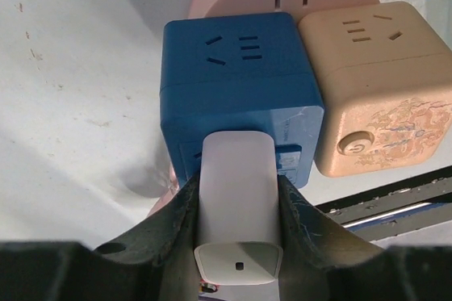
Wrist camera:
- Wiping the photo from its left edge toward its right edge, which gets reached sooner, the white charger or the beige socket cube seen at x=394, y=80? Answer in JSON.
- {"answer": "the white charger"}
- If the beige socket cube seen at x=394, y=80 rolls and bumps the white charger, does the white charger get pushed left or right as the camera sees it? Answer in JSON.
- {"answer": "left"}
